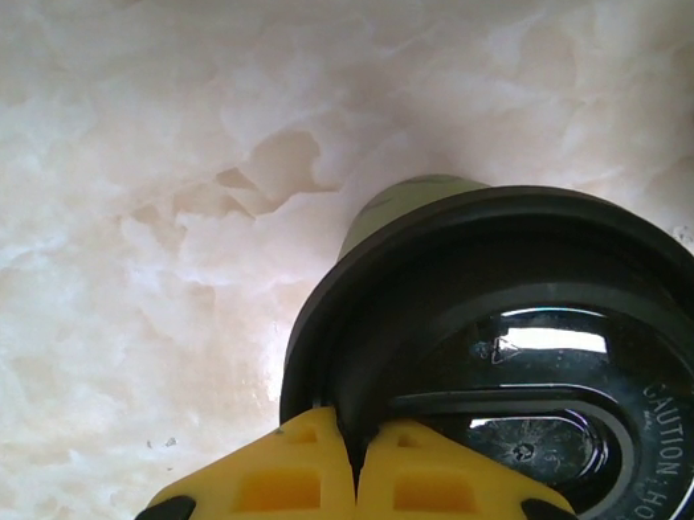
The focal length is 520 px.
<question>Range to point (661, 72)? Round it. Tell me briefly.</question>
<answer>Close to 7 in.</answer>
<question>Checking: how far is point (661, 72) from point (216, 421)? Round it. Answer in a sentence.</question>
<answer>They're about 9 in apart.</answer>
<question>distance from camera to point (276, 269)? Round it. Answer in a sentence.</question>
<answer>It's 8 in away.</answer>
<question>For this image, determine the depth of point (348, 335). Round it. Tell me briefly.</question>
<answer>Around 4 in.</answer>
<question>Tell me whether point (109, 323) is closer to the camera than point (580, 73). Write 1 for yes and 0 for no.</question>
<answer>0</answer>
